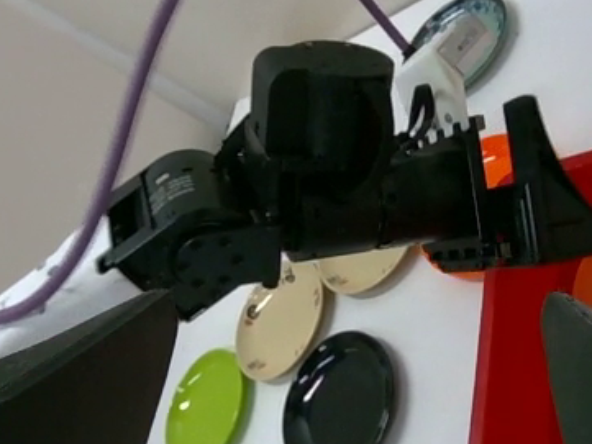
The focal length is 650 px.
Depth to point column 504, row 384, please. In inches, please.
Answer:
Approximately 17.6 in.
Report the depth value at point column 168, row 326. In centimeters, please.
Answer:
Approximately 15.3 cm.
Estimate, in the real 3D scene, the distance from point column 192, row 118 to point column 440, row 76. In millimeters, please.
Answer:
Approximately 835 mm.
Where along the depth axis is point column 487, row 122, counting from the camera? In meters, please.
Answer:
Approximately 0.660 m.
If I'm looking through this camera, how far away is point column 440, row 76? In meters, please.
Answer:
Approximately 0.383 m.
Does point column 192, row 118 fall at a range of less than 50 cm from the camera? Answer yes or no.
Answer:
No.
